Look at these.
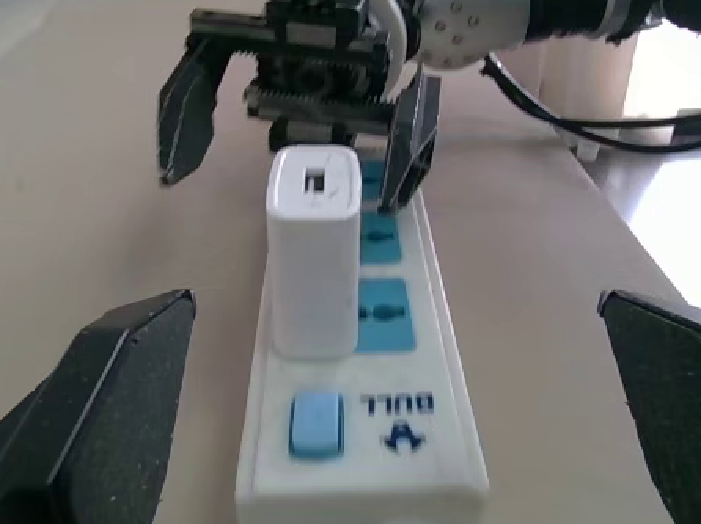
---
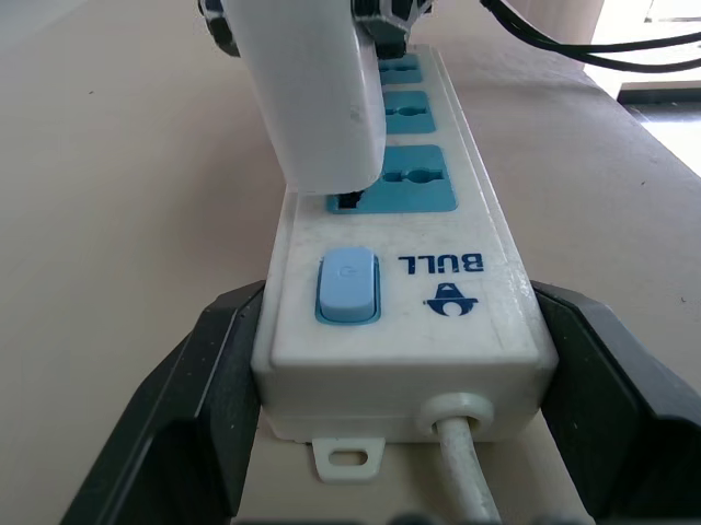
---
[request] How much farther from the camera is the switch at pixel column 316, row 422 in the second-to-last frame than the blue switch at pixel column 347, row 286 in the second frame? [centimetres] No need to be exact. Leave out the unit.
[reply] 6
